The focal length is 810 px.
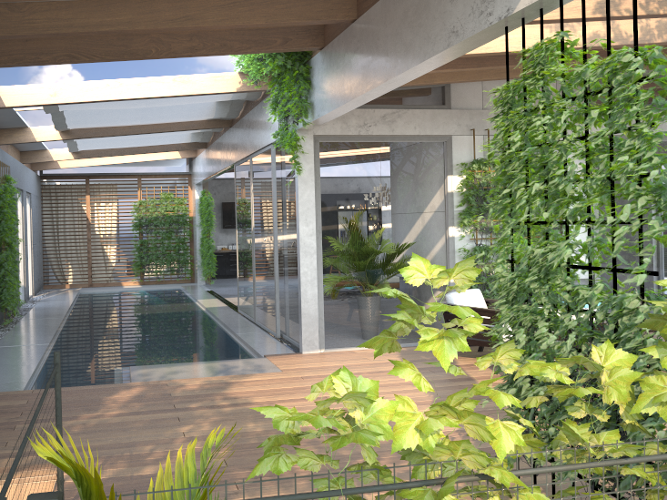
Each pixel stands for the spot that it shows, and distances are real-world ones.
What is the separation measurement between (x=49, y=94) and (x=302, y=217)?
11.9 ft

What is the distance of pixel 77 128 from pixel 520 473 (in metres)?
13.3

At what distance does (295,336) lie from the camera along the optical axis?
10.6 meters

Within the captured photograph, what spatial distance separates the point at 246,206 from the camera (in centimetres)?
1365

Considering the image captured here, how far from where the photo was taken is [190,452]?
2389mm

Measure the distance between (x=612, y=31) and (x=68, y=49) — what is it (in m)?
5.48

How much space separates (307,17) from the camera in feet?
23.4

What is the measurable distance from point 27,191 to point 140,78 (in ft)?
30.1

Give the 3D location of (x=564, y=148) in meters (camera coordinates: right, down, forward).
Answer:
(1.18, -0.52, 4.16)

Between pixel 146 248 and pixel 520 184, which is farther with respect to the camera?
pixel 146 248

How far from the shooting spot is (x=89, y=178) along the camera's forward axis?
2204 centimetres

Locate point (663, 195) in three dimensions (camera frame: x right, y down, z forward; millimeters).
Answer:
(1402, -233, 3457)

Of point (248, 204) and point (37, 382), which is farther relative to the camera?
point (248, 204)

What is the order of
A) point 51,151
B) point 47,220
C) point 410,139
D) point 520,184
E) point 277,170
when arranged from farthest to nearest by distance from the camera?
point 47,220
point 51,151
point 277,170
point 410,139
point 520,184

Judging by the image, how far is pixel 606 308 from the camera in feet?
12.4

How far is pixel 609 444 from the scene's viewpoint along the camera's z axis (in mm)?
2453

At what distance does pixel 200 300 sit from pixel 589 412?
49.8 feet

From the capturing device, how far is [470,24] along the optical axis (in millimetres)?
4958

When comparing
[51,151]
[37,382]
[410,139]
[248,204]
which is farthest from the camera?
[51,151]

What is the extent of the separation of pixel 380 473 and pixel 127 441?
4121 mm

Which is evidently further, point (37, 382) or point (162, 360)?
point (162, 360)

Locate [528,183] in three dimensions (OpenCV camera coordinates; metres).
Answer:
(1.10, -0.38, 4.57)

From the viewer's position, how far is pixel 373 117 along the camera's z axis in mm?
9964
